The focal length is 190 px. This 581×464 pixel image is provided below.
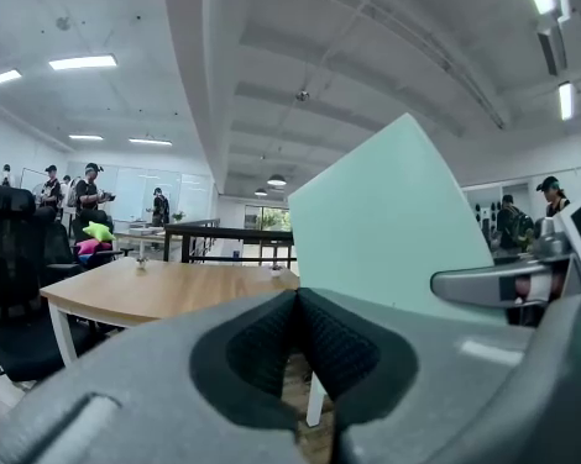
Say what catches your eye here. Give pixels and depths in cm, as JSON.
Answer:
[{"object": "table", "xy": [169, 289], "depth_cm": 77.2}, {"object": "board", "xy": [391, 220], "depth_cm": 19.3}]

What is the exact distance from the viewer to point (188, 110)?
3.694 meters

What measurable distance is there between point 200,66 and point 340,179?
4.763 ft

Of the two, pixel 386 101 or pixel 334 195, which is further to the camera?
pixel 386 101

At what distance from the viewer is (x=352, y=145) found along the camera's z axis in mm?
5067

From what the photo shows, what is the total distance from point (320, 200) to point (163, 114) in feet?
18.572

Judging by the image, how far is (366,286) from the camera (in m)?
0.212

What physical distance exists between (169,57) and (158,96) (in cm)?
141.2

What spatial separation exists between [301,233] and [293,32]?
296.3 cm

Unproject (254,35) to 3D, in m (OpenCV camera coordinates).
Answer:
(-0.536, -2.653, 1.667)

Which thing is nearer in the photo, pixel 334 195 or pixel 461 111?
pixel 334 195

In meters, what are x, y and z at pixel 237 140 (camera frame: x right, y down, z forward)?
(-1.596, -2.700, 4.995)

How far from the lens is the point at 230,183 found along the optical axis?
641.9cm

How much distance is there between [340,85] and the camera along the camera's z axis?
278.3 centimetres

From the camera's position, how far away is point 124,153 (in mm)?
4351

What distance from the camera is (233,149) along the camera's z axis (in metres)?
5.671

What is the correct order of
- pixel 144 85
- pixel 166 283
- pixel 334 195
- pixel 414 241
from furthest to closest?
pixel 144 85 → pixel 166 283 → pixel 334 195 → pixel 414 241

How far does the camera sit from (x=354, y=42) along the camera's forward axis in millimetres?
1700
